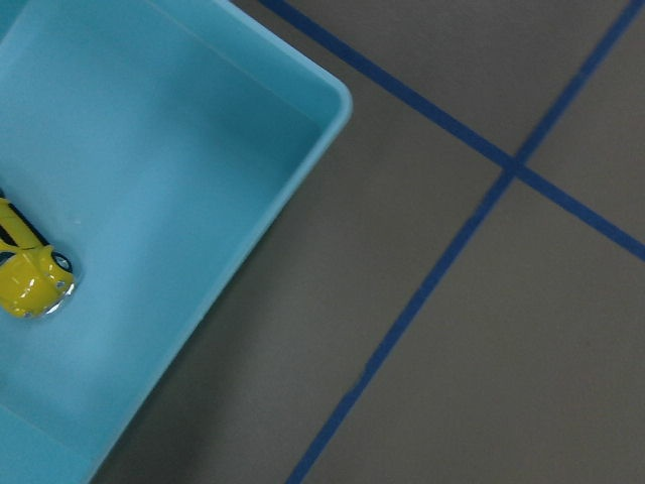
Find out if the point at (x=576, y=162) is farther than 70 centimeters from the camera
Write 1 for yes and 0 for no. 0
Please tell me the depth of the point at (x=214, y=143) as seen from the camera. about 33.4 centimeters
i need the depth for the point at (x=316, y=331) about 35.2 centimeters
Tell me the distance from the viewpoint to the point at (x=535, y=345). about 35.0 centimeters
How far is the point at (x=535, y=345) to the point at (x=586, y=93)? about 18.7 centimeters
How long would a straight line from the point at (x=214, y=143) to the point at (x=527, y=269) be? about 24.7 centimeters
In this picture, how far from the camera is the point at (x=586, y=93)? about 33.1 centimeters
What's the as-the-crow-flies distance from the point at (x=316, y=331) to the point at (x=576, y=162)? about 22.6 centimeters
